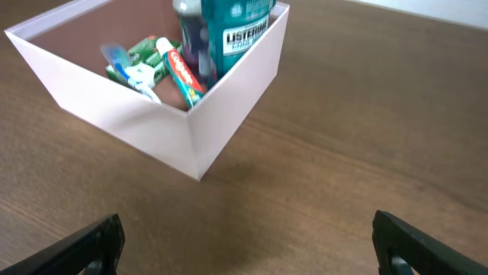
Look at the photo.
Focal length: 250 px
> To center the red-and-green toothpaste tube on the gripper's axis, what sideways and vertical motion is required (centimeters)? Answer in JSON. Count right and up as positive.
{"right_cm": -6.5, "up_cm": 1.3}
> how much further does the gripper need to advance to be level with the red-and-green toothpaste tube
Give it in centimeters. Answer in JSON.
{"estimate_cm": 20.7}
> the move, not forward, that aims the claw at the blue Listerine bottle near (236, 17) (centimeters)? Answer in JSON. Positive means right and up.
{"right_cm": -0.5, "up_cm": 7.6}
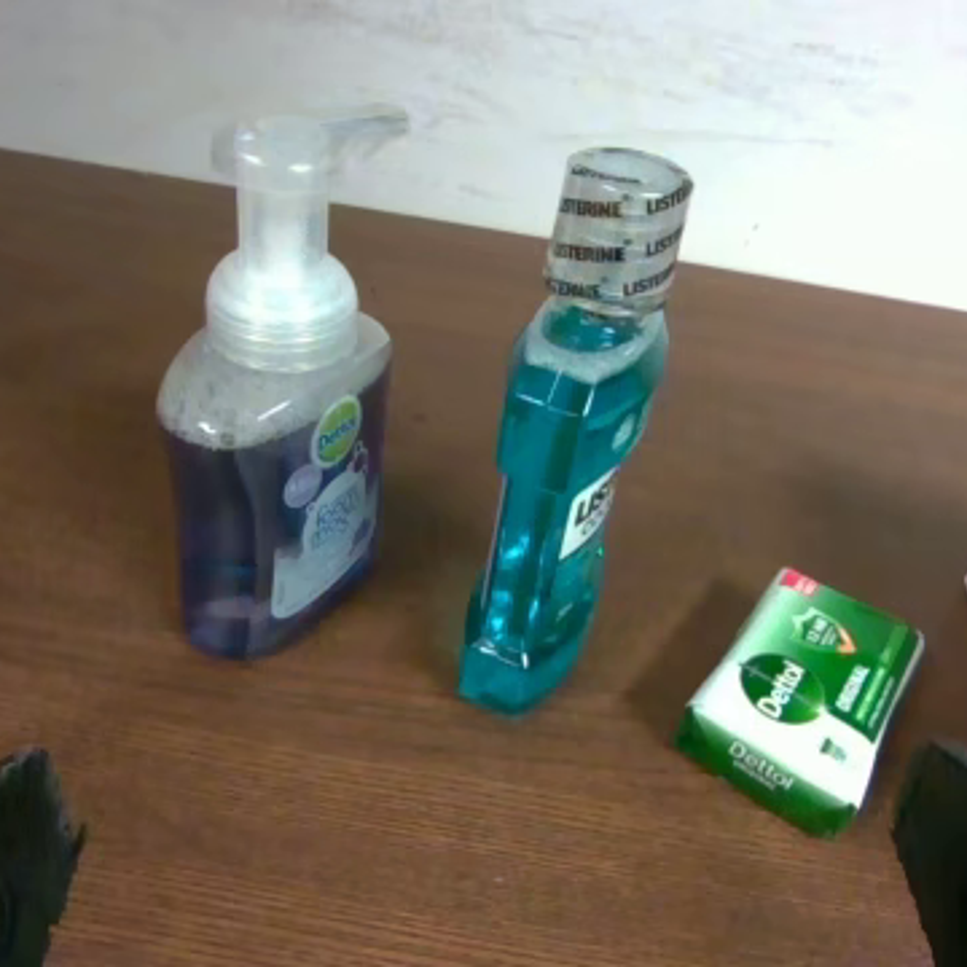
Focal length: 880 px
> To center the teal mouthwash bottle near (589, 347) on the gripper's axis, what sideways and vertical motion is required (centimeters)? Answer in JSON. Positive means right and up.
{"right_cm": 2.3, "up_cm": 0.8}
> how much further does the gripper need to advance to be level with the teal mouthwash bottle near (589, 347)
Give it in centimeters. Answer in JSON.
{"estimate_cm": 13.6}
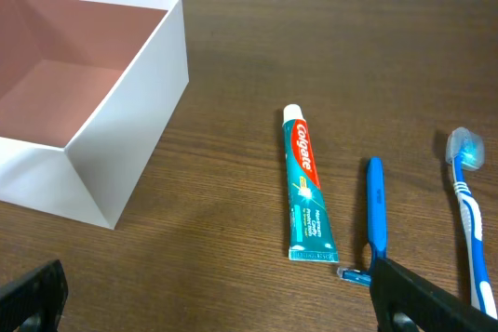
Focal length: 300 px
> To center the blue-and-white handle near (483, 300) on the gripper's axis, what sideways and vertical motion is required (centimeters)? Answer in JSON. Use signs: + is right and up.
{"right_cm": 16.7, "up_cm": -8.1}
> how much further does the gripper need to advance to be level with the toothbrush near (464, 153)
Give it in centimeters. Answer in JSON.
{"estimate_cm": 16.2}
